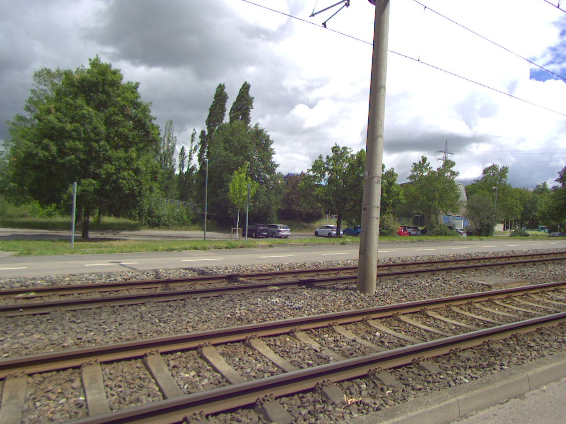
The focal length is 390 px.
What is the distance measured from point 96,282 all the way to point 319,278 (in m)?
4.38

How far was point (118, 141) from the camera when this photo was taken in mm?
27565

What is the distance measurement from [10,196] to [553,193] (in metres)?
56.8

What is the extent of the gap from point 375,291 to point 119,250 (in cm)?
1244

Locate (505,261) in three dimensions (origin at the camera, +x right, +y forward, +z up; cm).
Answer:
(699, 1217, -152)

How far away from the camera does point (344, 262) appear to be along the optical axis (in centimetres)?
1129

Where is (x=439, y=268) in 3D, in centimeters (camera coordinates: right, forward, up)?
(418, 1033, -145)

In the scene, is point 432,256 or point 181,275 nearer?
point 181,275

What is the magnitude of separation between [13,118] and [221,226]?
22586 mm

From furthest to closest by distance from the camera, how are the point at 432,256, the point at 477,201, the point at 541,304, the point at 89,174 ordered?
1. the point at 477,201
2. the point at 89,174
3. the point at 432,256
4. the point at 541,304

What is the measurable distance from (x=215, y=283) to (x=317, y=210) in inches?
1818

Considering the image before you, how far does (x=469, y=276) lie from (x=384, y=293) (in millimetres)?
3532

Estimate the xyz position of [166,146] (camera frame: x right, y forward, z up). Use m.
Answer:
(-22.58, 75.75, 12.28)

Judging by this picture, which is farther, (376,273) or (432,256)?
(432,256)

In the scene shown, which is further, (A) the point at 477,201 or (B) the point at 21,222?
(A) the point at 477,201

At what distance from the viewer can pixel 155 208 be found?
42382mm

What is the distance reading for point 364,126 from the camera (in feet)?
24.1

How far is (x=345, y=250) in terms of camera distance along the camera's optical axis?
1696cm

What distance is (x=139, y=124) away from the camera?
2579cm

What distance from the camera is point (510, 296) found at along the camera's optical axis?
7.77 m

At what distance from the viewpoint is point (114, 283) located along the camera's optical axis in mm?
7428

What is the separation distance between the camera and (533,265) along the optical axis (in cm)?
1150

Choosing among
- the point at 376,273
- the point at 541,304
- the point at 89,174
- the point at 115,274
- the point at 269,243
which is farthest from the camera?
the point at 89,174
